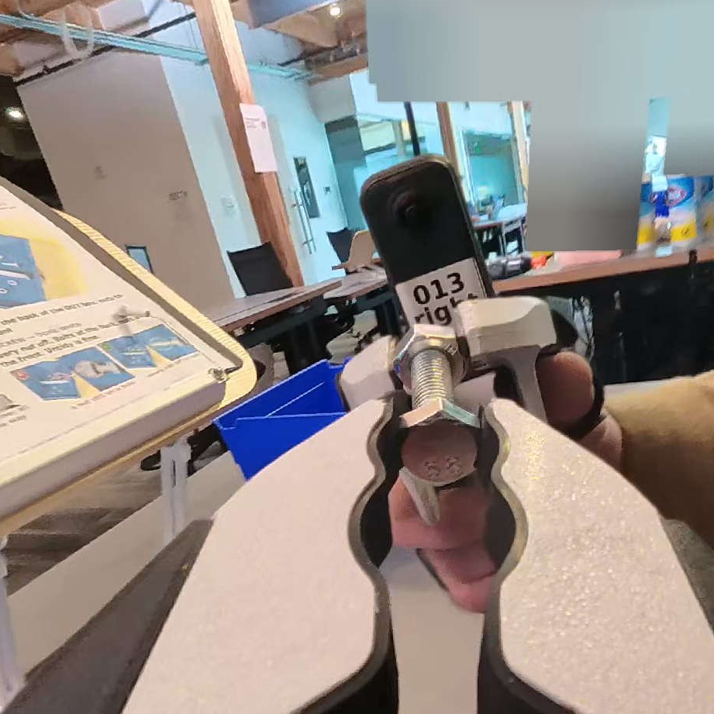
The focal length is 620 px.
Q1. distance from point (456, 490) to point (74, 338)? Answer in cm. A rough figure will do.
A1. Roughly 32 cm.

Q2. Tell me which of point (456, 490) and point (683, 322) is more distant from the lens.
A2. Point (683, 322) lies farther out.

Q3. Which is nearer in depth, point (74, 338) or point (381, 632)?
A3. The closer one is point (381, 632).

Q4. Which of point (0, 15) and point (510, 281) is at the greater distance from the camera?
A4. My answer is point (0, 15).

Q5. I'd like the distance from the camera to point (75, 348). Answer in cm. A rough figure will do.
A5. Around 44 cm.

